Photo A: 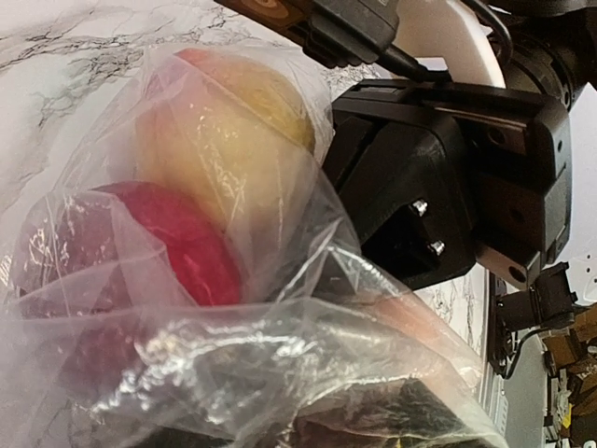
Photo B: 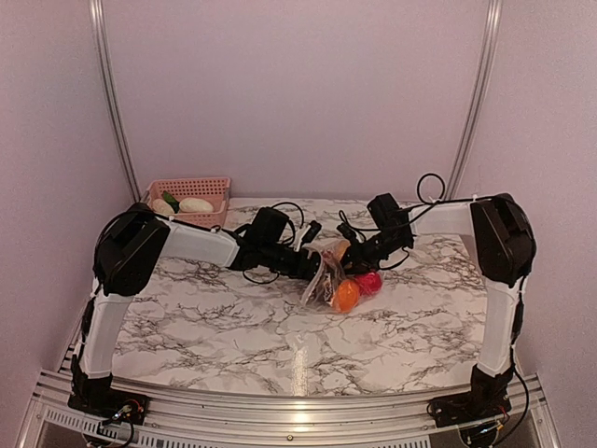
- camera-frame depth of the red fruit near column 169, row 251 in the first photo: 83 mm
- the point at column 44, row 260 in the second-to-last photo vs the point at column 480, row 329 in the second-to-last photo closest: the point at column 44, row 260 in the second-to-last photo
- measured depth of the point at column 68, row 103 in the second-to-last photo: 127 mm
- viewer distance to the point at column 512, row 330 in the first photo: 386 mm
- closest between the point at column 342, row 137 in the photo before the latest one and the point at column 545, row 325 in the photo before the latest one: the point at column 342, row 137 in the photo before the latest one
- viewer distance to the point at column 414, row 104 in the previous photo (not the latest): 101 mm
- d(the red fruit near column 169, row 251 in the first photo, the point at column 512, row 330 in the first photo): 484 mm
